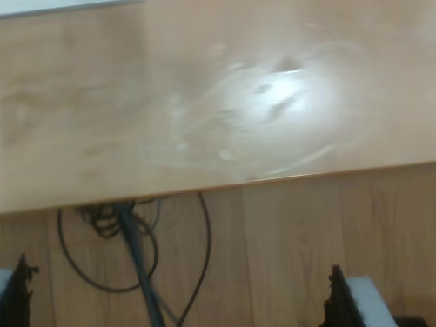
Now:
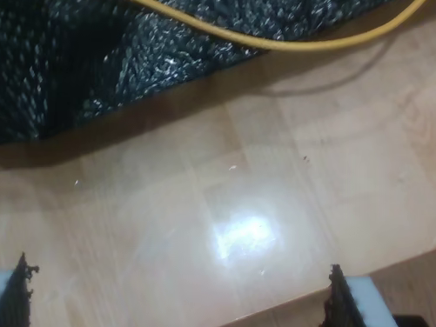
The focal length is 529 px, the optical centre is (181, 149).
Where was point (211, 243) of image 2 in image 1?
out of view
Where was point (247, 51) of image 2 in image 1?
out of view
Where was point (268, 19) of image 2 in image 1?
out of view
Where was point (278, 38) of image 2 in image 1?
out of view
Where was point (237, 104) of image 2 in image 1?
out of view
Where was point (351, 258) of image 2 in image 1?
out of view
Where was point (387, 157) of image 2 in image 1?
out of view
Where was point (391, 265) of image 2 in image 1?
out of view
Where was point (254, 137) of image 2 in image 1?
out of view
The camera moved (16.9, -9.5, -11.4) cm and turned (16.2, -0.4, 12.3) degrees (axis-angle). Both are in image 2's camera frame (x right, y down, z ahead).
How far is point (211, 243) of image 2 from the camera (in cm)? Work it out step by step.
Same point in image 1: out of view, so can't triangulate
Depth by eye ≈ 41.7 cm
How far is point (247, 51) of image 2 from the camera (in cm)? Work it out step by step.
Same point in image 1: out of view, so can't triangulate
Depth by eye ≈ 36.9 cm
